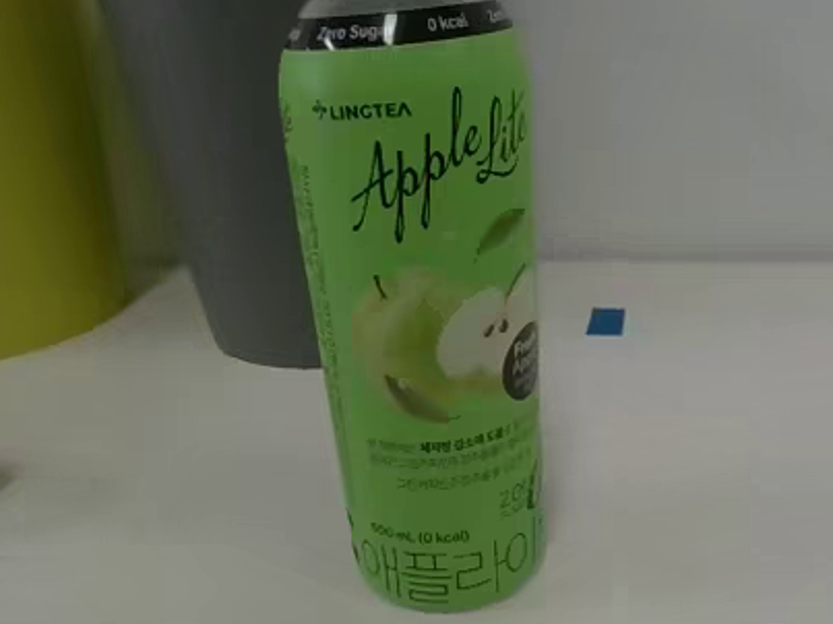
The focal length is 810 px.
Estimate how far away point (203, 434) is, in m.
0.364
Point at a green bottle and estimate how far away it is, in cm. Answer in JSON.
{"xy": [416, 238], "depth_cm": 19.1}
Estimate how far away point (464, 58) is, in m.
0.176
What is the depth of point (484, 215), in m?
0.192
